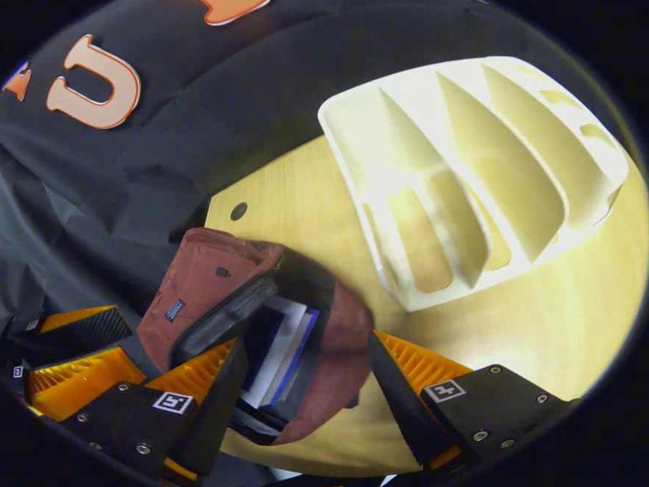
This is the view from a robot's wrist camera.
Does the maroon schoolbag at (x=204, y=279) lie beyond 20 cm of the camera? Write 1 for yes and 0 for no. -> 1
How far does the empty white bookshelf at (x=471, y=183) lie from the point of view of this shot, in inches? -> about 11 in
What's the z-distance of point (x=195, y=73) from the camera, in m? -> about 0.27 m
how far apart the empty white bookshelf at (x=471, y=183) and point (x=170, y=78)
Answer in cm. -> about 54 cm
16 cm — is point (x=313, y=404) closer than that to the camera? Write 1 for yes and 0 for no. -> 0
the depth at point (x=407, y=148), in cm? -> about 30 cm
